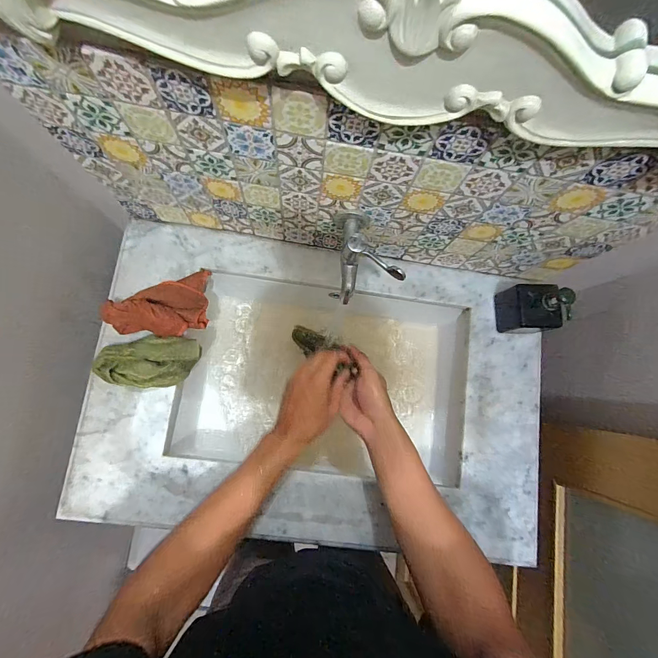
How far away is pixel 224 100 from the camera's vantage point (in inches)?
11.60

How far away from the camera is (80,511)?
48.0cm

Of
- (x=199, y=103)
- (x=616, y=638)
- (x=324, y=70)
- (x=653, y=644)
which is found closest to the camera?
(x=324, y=70)

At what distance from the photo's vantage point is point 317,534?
49.8 centimetres

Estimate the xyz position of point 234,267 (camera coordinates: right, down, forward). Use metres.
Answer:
(-0.153, -0.101, 0.560)

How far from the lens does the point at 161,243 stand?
21.81 inches

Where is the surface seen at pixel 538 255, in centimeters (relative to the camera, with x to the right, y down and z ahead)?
(30.5, -10.7, 50.1)

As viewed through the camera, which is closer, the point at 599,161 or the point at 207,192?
the point at 599,161

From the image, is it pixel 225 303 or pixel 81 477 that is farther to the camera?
pixel 225 303

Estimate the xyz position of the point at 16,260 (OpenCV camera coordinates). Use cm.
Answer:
(-41.3, -9.1, 45.6)

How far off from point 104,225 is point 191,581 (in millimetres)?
537

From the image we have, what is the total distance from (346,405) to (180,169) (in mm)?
373

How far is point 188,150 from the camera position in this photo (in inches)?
14.51

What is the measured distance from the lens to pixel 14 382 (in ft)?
1.60

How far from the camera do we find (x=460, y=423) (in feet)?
1.83

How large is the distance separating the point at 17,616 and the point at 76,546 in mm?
96

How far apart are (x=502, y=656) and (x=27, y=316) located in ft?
2.25

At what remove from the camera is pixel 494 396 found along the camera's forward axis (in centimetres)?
55.4

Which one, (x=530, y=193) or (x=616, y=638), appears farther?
(x=616, y=638)

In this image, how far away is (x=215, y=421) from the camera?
2.094 feet

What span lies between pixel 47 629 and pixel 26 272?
1.670 feet

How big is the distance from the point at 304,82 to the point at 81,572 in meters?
0.75

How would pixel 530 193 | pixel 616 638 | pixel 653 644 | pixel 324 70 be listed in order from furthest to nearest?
pixel 616 638, pixel 653 644, pixel 530 193, pixel 324 70
